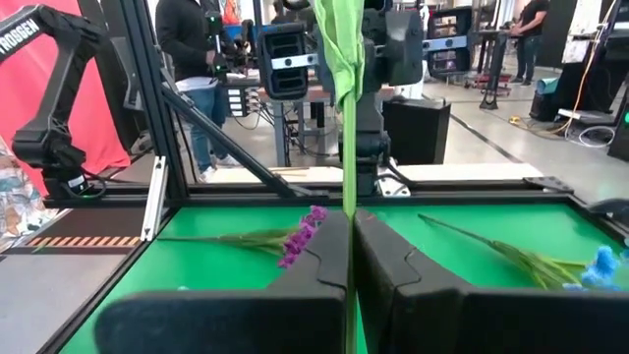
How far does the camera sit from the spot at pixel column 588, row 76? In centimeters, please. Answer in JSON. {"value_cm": 311.9}
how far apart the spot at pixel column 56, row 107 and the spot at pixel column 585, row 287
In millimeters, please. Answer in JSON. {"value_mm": 860}
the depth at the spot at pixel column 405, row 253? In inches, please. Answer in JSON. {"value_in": 2.9}
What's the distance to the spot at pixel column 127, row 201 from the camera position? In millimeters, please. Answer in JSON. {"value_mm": 620}
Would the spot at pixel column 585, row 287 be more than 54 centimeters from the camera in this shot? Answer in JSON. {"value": false}
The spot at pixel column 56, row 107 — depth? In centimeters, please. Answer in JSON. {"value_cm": 59.6}
